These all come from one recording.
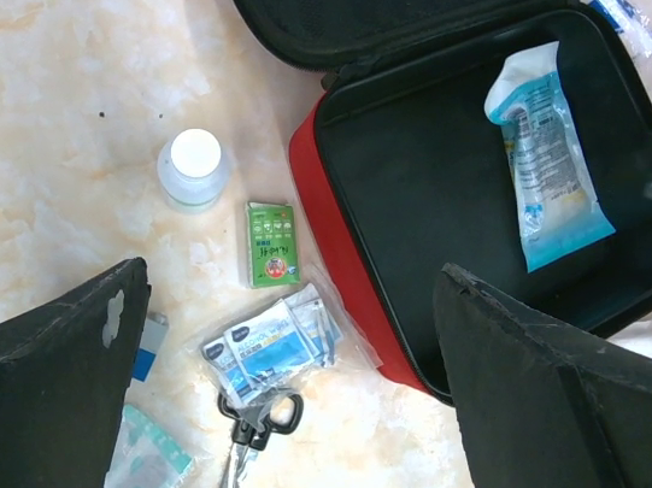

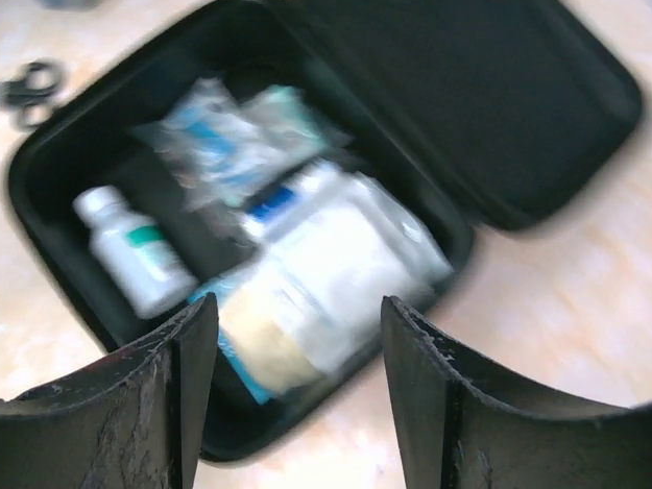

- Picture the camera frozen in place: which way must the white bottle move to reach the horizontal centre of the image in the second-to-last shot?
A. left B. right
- B
